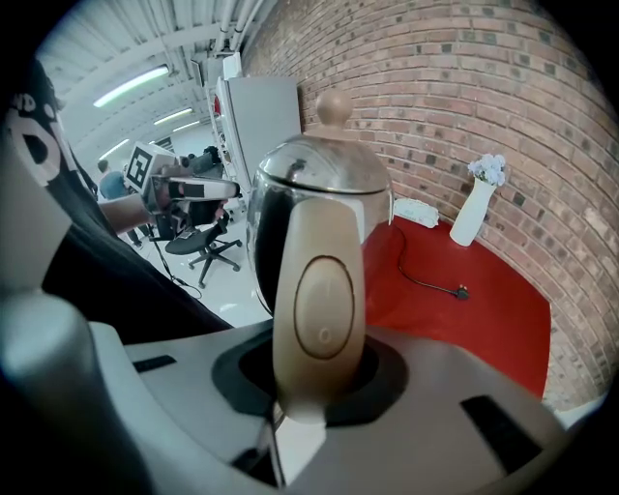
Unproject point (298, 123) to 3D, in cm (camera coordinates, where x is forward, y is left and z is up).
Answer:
(101.2, 9.3, 99.0)

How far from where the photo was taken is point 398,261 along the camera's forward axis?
15.20 inches

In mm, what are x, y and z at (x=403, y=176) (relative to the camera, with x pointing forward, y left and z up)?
(613, -467, 326)

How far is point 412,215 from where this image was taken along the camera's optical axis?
0.514 meters

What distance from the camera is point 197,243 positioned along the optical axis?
1.036m

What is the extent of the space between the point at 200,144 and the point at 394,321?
20.957ft

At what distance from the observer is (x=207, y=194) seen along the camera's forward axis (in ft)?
0.596

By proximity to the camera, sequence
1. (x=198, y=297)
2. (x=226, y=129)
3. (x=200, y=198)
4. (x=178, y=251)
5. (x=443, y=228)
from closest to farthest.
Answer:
(x=200, y=198) < (x=443, y=228) < (x=226, y=129) < (x=178, y=251) < (x=198, y=297)

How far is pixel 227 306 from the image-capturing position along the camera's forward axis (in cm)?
109.0

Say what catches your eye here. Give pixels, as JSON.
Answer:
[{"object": "beige handle", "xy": [319, 309]}]

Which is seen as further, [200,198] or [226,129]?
[226,129]

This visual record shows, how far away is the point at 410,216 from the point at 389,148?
378 millimetres

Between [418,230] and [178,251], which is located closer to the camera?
[418,230]

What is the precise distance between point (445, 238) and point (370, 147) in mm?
602

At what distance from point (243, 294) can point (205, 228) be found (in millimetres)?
700

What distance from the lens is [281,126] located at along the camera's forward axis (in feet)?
3.153

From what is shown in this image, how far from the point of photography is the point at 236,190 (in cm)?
20.3

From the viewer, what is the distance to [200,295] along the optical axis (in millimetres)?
1177
